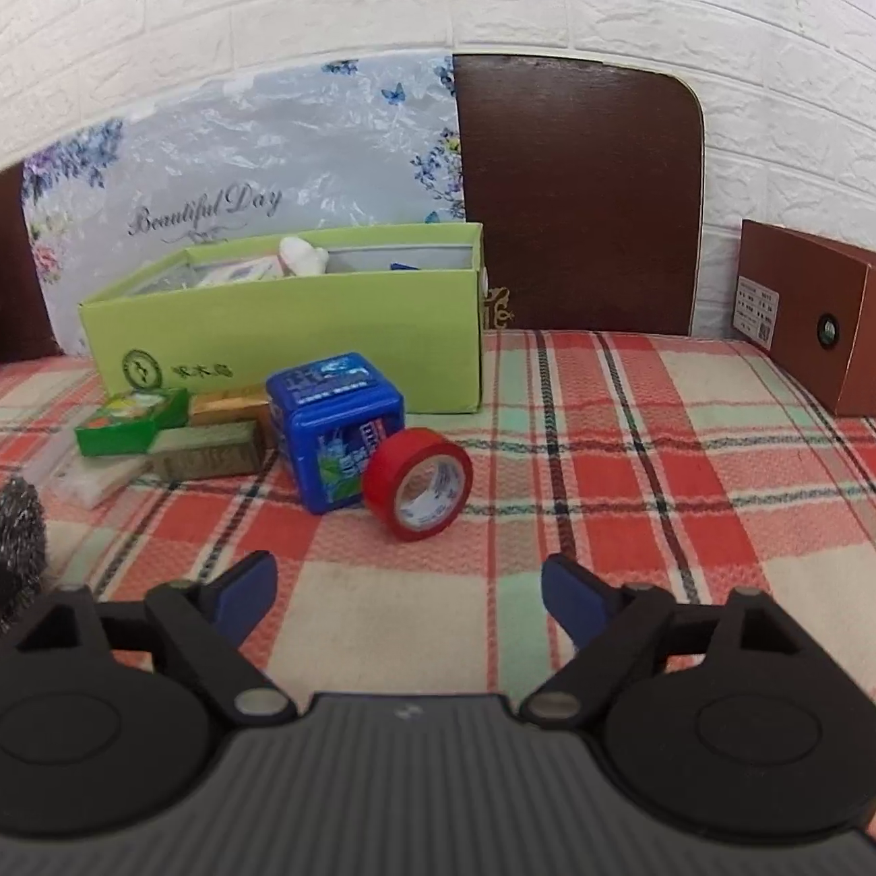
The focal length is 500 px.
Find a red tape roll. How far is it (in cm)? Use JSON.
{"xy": [418, 476], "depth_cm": 20.2}
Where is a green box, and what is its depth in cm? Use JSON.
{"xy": [209, 339], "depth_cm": 29.0}
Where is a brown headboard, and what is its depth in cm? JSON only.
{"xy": [579, 156], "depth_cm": 34.2}
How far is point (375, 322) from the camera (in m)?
0.27
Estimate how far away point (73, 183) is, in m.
0.39
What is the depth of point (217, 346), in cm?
29.2
